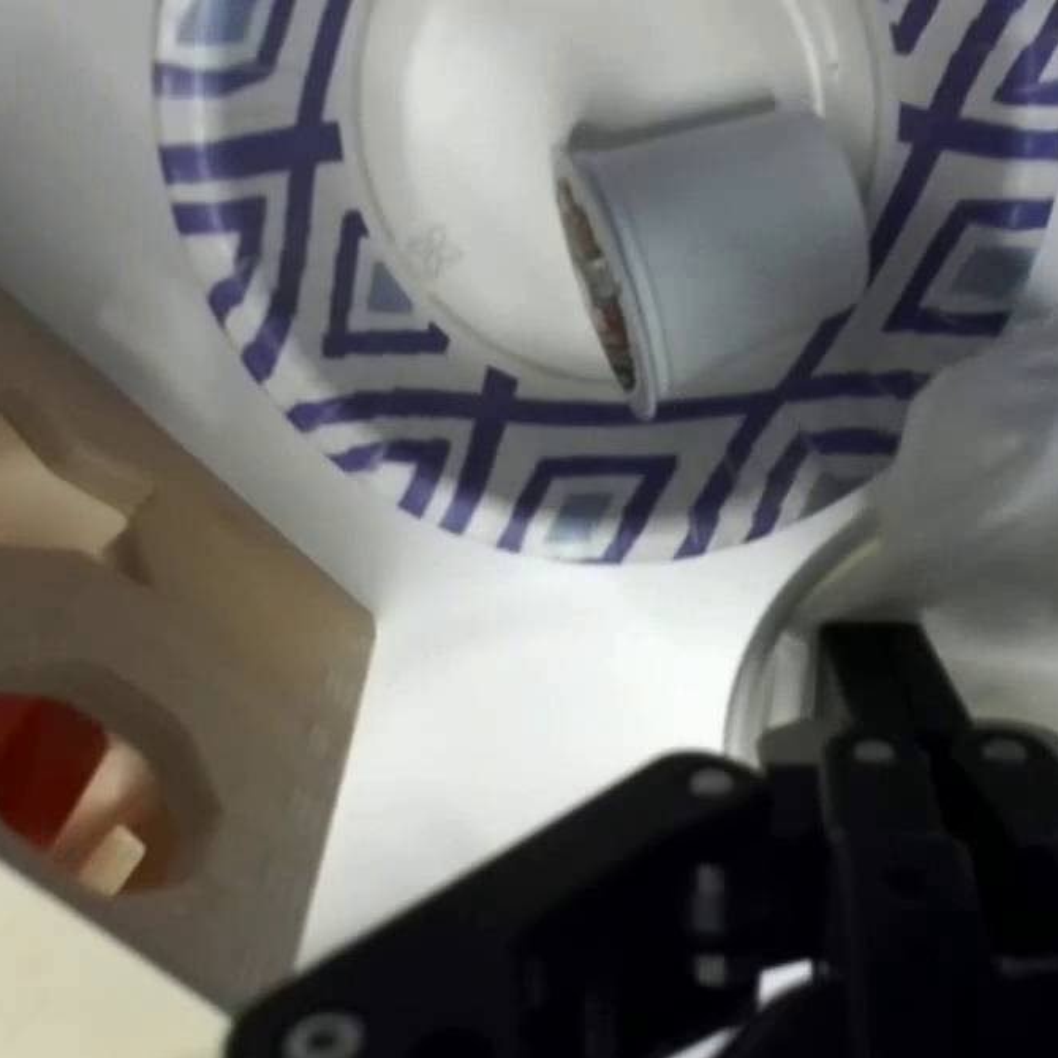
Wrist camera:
1. Can I get the width of the small cup?
(A) 4.9 centimetres (B) 3.1 centimetres
(A) 4.9 centimetres
